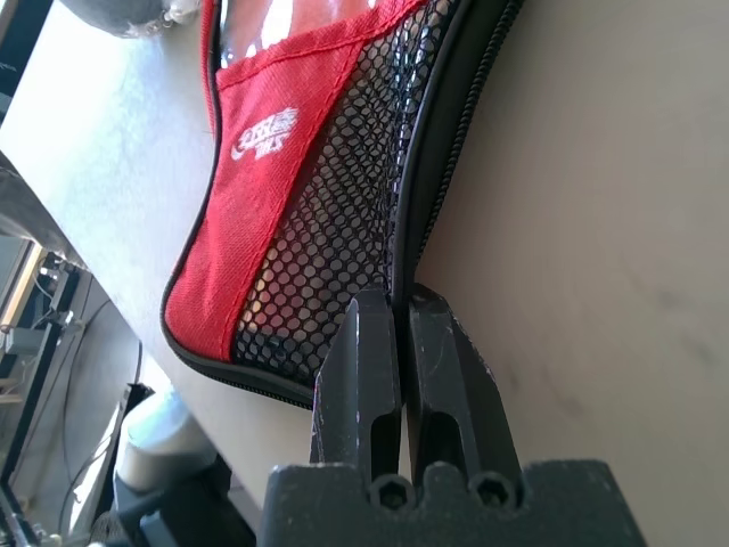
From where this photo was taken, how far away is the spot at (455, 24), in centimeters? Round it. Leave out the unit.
12

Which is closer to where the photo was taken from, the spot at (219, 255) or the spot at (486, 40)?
spot at (486, 40)

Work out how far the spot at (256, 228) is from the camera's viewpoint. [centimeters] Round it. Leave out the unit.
15

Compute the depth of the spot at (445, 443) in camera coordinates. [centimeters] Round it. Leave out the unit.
8

